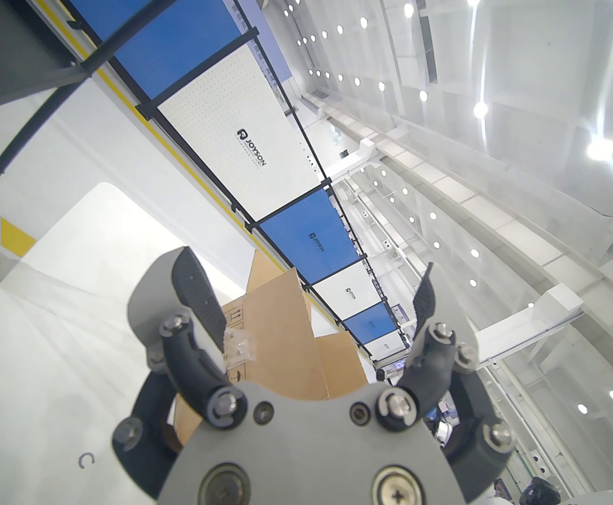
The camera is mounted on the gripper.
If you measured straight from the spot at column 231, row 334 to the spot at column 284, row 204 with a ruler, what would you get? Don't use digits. two hundred forty-eight centimetres
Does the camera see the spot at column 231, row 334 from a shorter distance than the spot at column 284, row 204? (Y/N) Y
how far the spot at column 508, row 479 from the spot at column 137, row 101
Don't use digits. one thousand four hundred twenty-seven centimetres
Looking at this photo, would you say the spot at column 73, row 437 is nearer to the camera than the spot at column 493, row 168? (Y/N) Y
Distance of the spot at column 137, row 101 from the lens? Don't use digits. one hundred eighty-four centimetres
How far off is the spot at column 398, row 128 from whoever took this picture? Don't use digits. one thousand fifteen centimetres
